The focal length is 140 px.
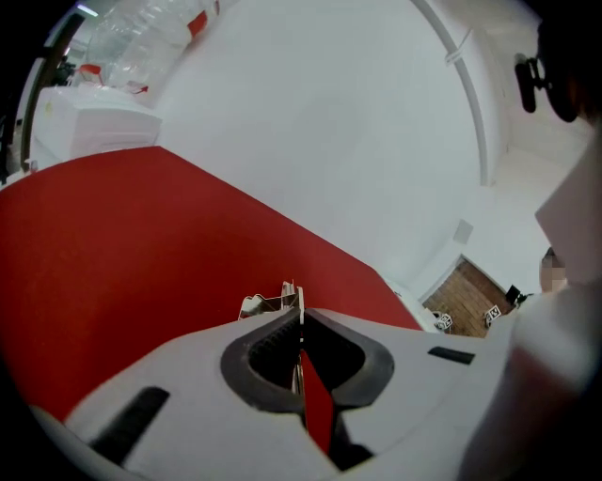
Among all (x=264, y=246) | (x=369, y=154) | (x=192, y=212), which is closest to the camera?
(x=192, y=212)

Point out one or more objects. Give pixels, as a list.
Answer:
- clip (279, 302)

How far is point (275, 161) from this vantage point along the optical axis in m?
0.409

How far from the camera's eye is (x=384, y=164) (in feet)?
1.643

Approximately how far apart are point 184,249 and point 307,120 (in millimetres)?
467

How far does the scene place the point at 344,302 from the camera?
0.957ft

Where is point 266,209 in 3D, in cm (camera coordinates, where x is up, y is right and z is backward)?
(9.5, -11.2, -43.9)

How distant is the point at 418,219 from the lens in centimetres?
73.8

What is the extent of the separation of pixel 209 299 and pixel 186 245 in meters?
0.079

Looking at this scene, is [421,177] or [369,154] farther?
[421,177]

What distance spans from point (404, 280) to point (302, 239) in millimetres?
1253

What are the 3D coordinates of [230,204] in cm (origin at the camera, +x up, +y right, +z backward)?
(8.5, -16.9, -31.3)

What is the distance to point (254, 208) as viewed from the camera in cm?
39.0

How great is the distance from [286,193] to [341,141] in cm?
26.8

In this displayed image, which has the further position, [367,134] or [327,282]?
[367,134]

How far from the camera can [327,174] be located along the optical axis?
47.3cm

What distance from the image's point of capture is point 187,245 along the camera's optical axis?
0.153m

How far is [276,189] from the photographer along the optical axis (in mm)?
458
